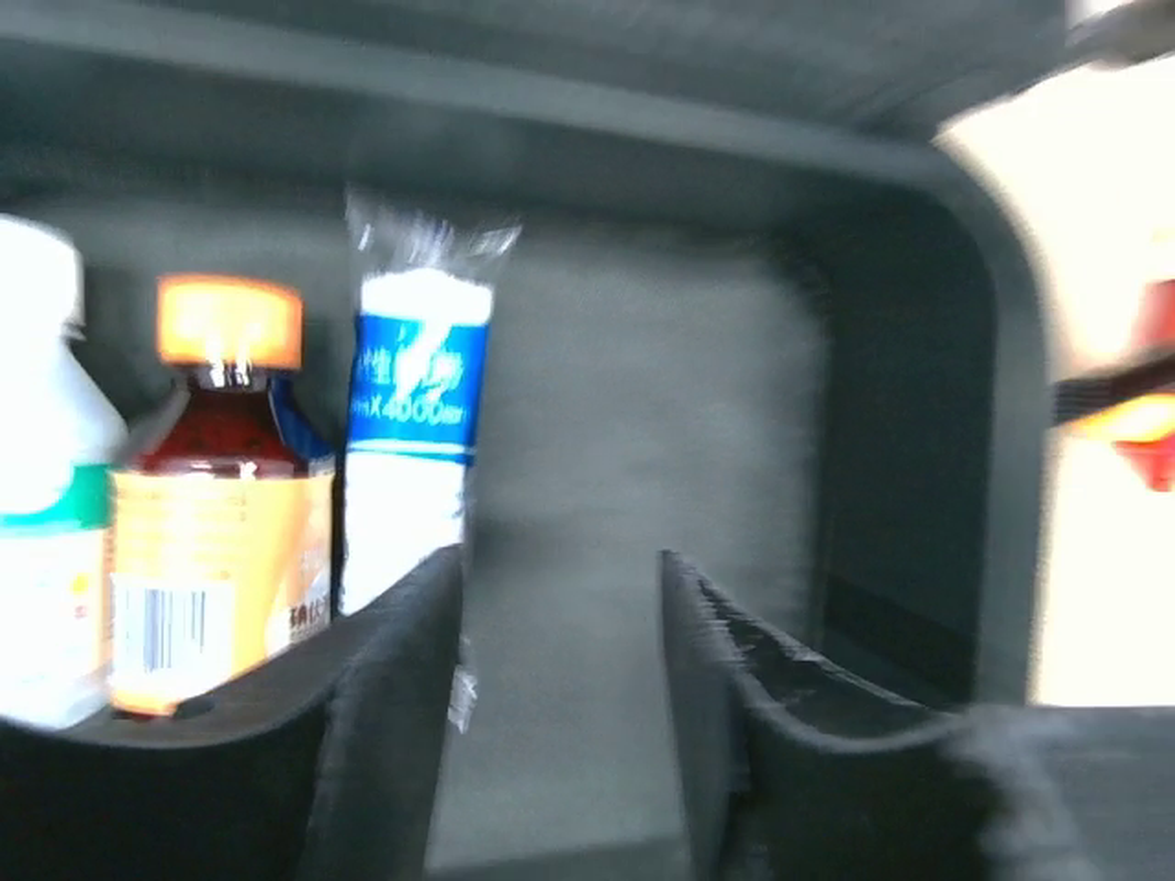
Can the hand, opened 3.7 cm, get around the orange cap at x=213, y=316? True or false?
true
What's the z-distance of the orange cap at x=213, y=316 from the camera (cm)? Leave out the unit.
14
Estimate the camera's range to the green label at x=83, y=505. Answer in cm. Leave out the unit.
14
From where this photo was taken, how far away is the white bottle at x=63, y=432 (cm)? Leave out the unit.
13
